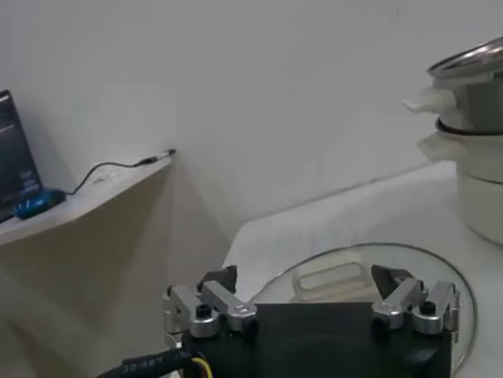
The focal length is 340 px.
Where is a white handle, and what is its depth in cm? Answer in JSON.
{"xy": [435, 100], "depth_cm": 37.8}
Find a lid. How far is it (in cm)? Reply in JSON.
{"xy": [333, 270], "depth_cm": 39.0}
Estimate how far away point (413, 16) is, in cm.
64.4
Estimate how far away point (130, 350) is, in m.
0.961
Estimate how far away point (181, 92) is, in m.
0.724
